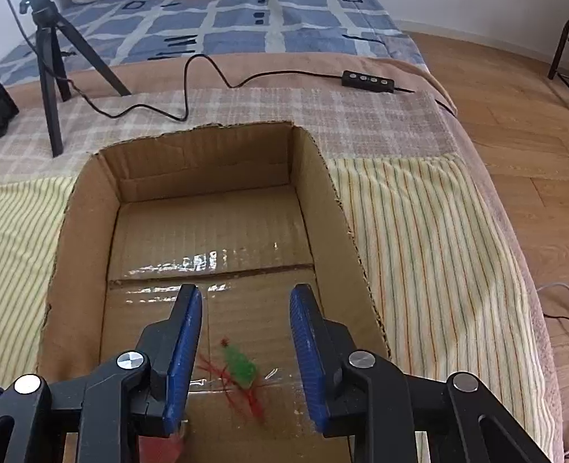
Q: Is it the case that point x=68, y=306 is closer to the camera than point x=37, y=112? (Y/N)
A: Y
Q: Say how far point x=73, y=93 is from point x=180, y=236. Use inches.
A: 13.7
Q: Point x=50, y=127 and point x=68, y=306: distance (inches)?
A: 10.5
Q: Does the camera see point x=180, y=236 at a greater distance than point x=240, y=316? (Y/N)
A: Y
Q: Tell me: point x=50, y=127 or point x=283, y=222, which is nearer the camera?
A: point x=283, y=222
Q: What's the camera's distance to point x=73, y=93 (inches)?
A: 16.6
